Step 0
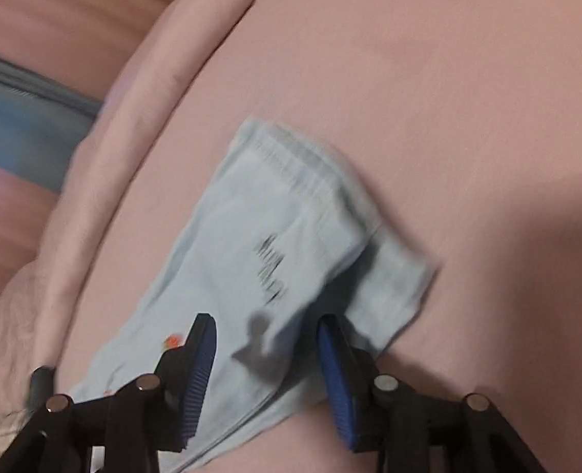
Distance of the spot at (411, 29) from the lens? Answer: Approximately 16.8 centimeters
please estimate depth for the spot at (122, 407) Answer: Approximately 6.1 centimeters
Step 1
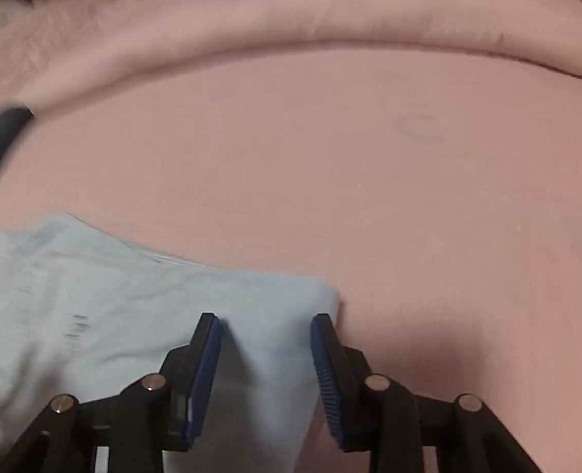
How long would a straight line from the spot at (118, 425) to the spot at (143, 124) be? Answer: Approximately 35.9 centimeters
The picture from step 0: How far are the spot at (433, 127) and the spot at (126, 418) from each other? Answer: Approximately 16.9 centimeters
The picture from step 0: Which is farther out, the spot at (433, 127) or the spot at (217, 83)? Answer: The spot at (217, 83)
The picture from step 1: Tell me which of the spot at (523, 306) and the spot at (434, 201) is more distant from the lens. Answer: The spot at (434, 201)
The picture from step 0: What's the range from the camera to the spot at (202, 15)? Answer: Approximately 42.8 centimeters
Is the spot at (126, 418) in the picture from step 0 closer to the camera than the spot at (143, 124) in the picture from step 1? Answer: Yep
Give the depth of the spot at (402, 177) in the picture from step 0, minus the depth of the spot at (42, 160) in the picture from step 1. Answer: -22.7 centimeters
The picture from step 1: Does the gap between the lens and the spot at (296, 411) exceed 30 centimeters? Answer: Nope
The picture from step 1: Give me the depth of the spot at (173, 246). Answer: Approximately 21.2 centimeters
